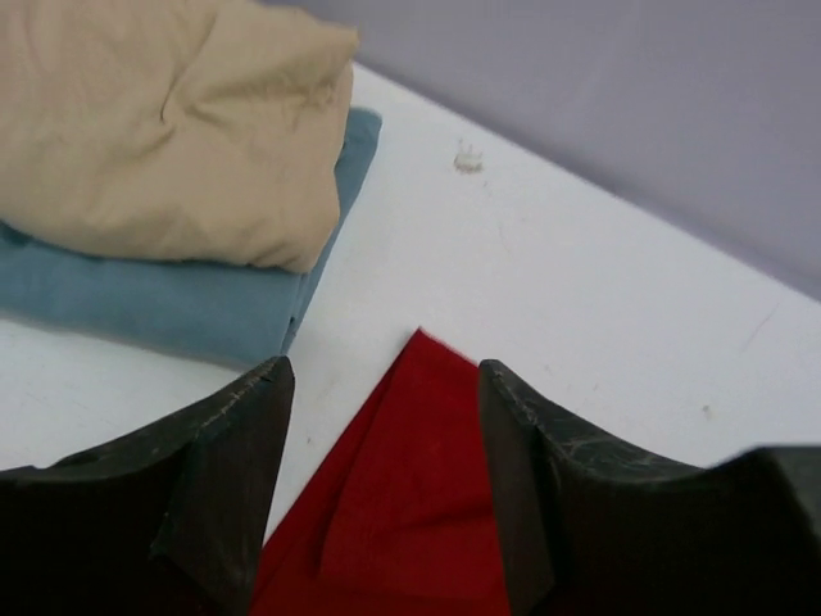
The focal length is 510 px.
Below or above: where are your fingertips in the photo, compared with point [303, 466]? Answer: above
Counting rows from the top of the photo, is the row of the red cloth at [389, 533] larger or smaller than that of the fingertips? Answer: larger
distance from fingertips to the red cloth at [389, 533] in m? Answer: roughly 0.159 m
